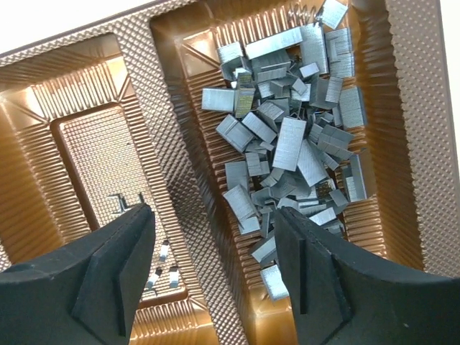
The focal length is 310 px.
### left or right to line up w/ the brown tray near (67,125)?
Left

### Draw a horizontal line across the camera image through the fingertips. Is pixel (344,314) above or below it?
Below

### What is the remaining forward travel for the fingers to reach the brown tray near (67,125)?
Around 6.4 cm

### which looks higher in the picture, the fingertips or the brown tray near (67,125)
The brown tray near (67,125)

